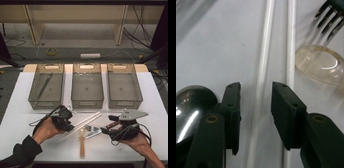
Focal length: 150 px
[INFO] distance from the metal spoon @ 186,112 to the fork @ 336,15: 14 cm
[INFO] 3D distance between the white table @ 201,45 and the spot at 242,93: 5 cm
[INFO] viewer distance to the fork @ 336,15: 13 cm
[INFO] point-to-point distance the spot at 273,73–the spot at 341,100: 6 cm
